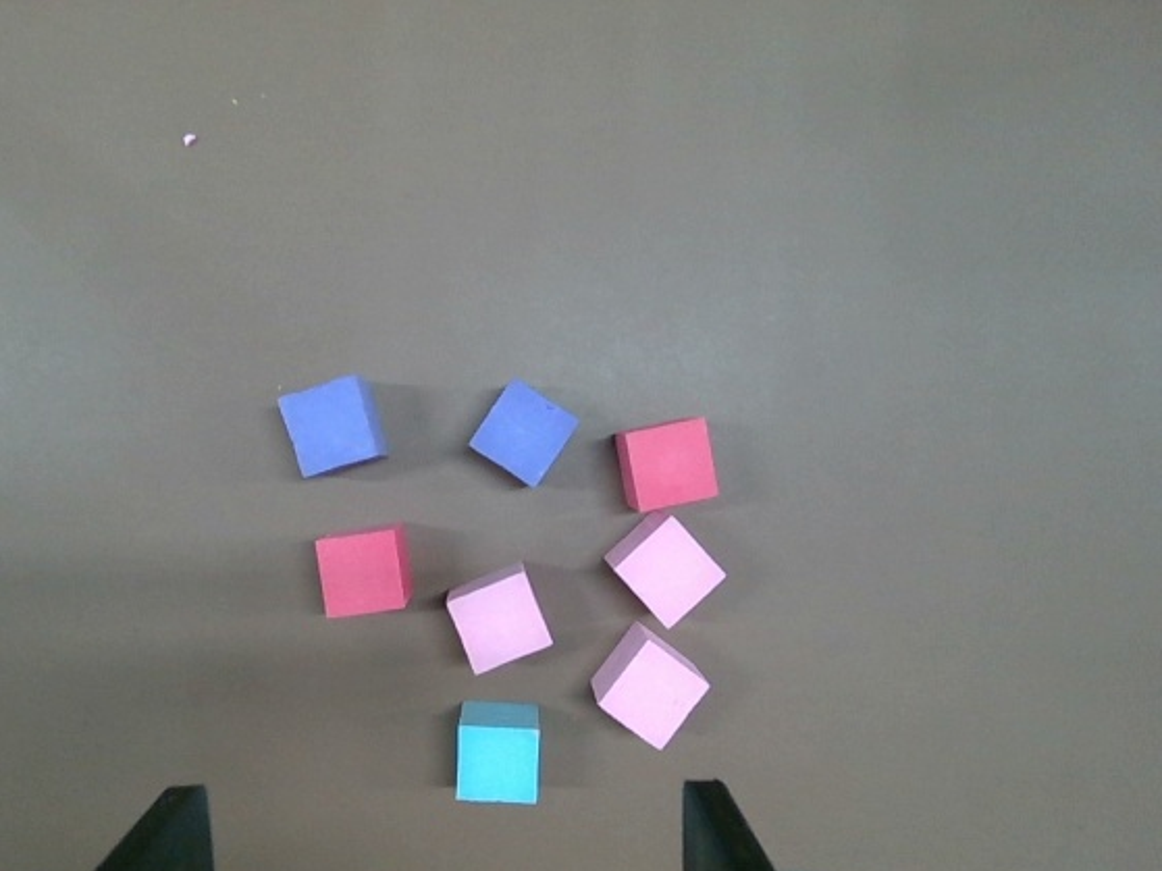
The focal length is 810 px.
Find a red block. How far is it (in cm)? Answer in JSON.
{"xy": [360, 564], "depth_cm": 59.3}
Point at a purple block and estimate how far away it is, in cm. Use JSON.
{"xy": [659, 560], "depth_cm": 59.3}
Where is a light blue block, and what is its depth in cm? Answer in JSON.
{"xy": [499, 730], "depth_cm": 60.7}
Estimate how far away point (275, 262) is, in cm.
63.3
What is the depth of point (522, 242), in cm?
63.2
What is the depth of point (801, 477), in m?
0.65
